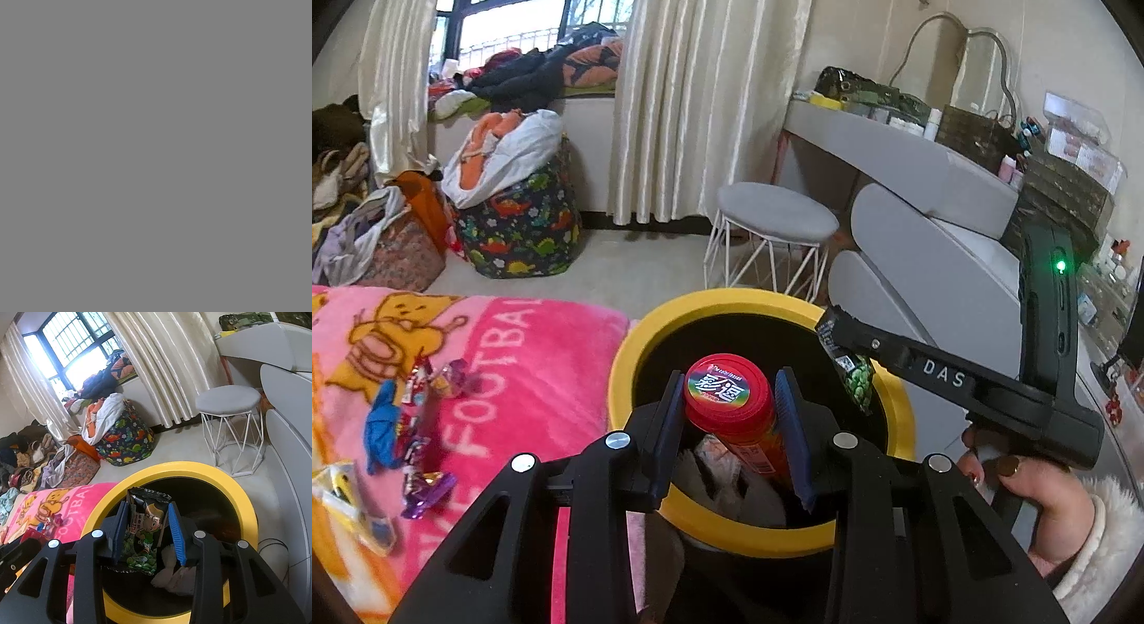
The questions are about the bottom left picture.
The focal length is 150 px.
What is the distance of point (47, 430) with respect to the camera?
4.954 ft

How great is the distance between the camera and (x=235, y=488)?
17.6cm

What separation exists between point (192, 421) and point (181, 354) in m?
0.645

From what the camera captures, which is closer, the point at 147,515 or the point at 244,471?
the point at 147,515

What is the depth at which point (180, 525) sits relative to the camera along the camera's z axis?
0.289 ft

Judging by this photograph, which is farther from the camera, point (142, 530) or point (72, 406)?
point (72, 406)

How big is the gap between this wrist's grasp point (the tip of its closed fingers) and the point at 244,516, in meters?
0.113

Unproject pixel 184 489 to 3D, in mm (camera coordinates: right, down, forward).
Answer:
(52, 40, 265)

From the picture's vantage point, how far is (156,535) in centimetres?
10.7

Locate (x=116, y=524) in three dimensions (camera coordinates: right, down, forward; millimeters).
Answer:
(-25, 35, 85)

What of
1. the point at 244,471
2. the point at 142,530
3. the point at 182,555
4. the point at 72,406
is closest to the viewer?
the point at 182,555

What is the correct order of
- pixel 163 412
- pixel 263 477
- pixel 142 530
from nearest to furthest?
pixel 142 530
pixel 263 477
pixel 163 412

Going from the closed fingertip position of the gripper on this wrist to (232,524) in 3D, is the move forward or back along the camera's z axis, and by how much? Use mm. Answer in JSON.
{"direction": "forward", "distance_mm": 50}

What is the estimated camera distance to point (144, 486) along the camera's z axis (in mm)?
280

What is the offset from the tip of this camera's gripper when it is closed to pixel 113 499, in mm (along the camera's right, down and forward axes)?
(-76, 21, 139)

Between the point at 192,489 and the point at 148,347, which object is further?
the point at 148,347

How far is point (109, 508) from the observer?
0.863ft

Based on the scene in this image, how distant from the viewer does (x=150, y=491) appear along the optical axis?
0.415 feet

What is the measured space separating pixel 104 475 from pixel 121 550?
1415mm

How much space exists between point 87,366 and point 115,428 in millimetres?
1596

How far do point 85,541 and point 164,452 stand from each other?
1197 mm

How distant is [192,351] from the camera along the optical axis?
776 mm

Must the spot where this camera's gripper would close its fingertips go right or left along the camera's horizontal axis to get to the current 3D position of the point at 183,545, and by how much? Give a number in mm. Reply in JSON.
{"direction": "right", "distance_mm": 21}

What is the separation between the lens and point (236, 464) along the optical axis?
757 millimetres

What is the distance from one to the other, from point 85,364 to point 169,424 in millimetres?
1771

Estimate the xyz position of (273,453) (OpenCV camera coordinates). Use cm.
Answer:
(55.6, -6.7, 53.0)

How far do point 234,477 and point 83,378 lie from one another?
2.436 metres
